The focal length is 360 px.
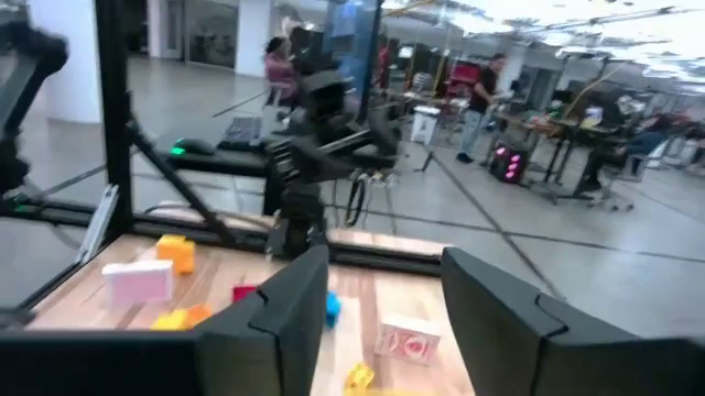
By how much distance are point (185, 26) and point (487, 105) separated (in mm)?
4676

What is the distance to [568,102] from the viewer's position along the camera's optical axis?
4.92 metres

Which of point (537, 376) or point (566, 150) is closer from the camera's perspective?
point (537, 376)

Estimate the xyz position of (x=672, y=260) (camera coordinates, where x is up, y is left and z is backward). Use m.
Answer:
(-0.618, -3.250, -3.614)

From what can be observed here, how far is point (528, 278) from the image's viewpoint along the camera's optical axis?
275.8cm

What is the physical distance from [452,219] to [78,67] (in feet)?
13.44

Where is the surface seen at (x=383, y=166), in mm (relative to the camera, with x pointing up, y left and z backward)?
(43, -40, -470)

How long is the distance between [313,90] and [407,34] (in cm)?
533.2

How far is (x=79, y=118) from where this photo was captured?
3.79m

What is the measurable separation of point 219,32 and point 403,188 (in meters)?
3.72

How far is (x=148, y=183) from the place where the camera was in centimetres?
273.0

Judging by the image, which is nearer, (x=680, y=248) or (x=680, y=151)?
(x=680, y=248)

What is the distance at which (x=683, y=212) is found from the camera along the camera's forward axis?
16.896 ft

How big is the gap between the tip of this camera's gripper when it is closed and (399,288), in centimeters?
66.4

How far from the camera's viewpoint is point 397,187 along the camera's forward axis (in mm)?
4359

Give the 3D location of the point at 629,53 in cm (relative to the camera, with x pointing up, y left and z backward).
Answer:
(199.1, -375.6, -482.3)

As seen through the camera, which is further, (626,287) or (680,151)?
(680,151)

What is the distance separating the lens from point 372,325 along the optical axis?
2.061ft

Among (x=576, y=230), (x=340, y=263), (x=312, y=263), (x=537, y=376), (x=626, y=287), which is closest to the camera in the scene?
(x=537, y=376)

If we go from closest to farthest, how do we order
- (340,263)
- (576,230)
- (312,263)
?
(312,263), (340,263), (576,230)

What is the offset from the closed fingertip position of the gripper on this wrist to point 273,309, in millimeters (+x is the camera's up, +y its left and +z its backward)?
(-2, 25, 43)

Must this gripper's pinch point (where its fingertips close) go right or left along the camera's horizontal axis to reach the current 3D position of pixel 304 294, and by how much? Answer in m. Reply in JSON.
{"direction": "left", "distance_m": 0.021}

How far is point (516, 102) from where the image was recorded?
5.38 m

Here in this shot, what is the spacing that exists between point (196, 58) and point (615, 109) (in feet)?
19.55

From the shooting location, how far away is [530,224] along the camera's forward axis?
3.86 m

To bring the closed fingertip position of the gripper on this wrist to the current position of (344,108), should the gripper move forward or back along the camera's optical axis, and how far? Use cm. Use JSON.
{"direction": "forward", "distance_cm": 35.6}

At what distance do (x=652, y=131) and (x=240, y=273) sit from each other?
528.0 cm
